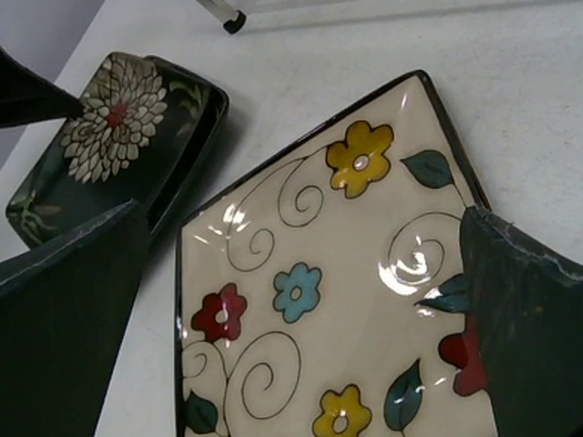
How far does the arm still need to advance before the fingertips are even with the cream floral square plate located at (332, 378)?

0.016 m

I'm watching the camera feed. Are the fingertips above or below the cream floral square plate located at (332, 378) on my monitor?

above

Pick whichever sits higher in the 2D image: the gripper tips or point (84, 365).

the gripper tips

